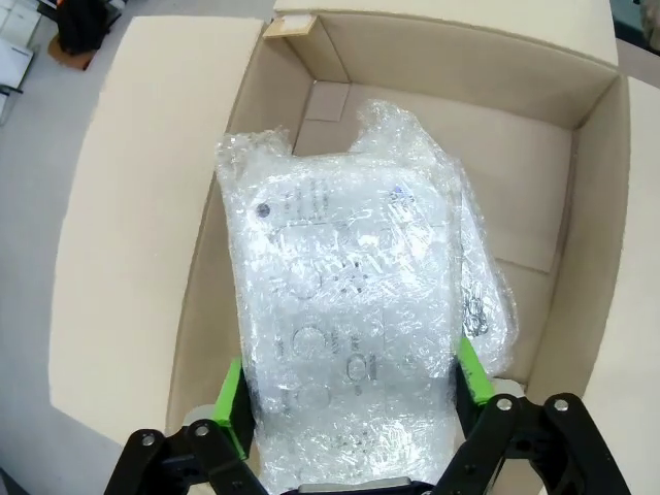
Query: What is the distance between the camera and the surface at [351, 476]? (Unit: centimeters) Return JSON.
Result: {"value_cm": 12.5}
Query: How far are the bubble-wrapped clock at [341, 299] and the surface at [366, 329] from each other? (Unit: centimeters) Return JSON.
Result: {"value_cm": 1.3}
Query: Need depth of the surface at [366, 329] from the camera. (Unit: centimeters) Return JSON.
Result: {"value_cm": 11.8}
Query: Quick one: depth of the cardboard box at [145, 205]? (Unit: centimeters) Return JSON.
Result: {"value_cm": 23.8}
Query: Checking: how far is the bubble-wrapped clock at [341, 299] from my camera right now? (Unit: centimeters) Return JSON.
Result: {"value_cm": 11.6}
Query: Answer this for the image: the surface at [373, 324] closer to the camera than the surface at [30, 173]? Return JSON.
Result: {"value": true}
